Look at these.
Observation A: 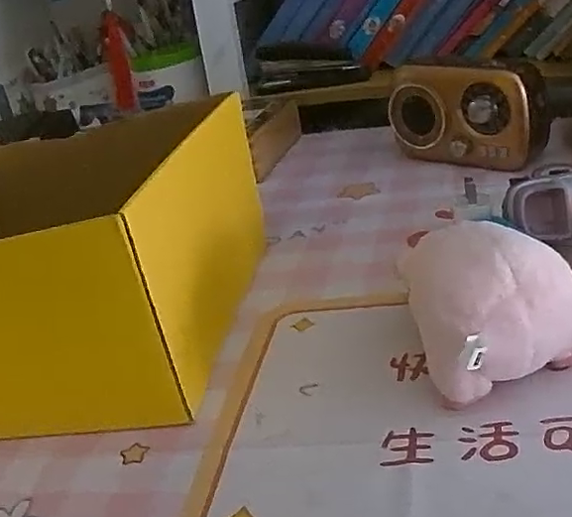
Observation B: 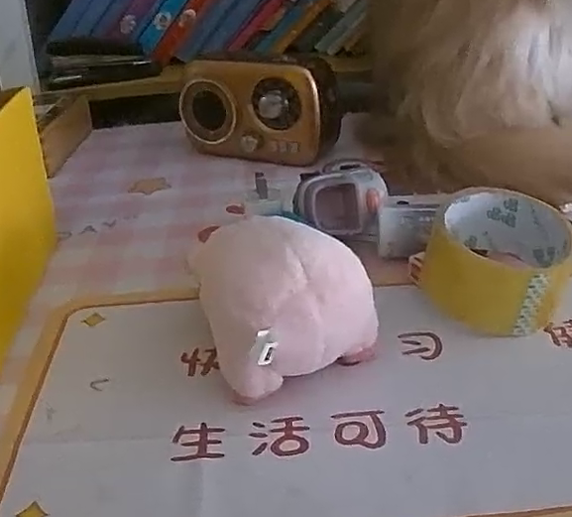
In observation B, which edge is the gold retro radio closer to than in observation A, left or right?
Left.
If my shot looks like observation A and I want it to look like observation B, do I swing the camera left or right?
Right.
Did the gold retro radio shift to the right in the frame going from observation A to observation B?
No.
